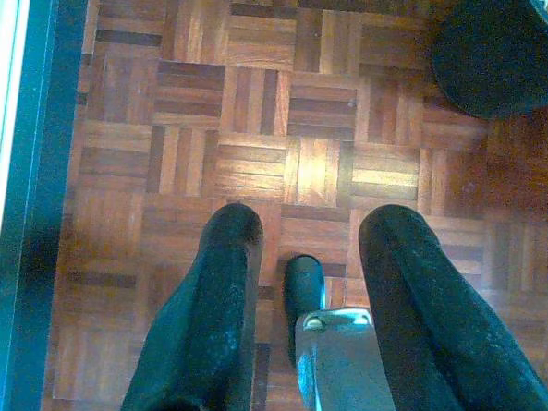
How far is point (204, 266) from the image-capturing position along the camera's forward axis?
2.73 inches

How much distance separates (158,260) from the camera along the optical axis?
0.62 meters

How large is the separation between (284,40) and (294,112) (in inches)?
5.17

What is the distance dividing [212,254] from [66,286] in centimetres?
64.0

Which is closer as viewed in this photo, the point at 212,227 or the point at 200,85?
the point at 212,227

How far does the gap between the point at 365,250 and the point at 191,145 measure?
572 mm

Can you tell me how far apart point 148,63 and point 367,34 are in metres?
0.39

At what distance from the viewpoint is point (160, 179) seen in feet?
2.07

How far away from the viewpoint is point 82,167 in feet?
2.04

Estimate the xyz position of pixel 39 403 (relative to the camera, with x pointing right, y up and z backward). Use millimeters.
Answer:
(-370, -312, -592)

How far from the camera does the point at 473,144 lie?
0.65 metres

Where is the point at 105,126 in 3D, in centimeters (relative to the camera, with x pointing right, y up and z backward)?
(-28.2, 13.3, -62.8)

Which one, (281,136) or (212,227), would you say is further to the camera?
(281,136)

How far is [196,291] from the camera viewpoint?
0.06 metres

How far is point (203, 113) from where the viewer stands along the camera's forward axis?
64.3 cm

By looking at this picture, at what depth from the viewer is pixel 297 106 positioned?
0.65 metres

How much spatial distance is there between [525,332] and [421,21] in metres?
0.58

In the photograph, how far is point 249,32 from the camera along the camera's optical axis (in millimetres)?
654

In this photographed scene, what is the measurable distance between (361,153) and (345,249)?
17.0cm

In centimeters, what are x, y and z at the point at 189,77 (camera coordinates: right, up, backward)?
(-14.5, 22.2, -64.6)
